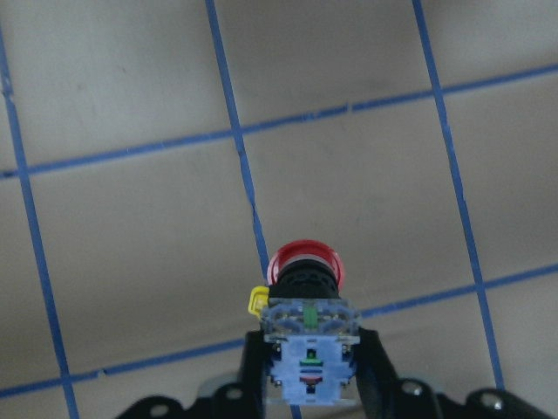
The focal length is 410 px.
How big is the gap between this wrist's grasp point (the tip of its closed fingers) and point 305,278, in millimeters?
47

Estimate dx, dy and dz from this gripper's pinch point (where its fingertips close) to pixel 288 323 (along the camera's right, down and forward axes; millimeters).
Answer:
(-9, -16, -11)

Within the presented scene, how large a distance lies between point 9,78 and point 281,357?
1.547 feet

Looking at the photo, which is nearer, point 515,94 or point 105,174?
point 105,174

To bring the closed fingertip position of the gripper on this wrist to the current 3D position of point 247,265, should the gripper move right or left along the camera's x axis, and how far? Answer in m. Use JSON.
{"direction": "left", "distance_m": 0.050}

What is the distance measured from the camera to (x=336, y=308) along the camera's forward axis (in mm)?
156

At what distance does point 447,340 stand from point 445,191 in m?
0.17

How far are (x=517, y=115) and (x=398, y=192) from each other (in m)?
0.17

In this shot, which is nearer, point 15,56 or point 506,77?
point 15,56

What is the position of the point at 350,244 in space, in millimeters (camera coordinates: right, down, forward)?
(80, 40, 464)

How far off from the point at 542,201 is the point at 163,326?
463 mm

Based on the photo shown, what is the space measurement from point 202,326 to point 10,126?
0.31 metres

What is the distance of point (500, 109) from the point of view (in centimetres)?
47.8

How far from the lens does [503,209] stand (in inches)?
18.72

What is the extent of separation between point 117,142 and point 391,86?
318 mm

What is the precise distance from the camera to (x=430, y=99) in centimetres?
47.3

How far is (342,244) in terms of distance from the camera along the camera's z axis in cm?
46.4

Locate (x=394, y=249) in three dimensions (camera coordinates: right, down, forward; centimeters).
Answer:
(13.1, 4.6, 46.7)

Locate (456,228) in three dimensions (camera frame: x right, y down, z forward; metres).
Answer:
(0.204, 0.022, 0.472)

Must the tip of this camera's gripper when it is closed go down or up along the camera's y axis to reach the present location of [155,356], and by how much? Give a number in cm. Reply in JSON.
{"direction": "down", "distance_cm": 10.5}

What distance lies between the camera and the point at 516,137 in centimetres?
47.8

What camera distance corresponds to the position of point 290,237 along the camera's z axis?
460 mm

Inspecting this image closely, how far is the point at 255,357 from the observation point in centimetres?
13.7

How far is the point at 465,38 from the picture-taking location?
1.569 feet
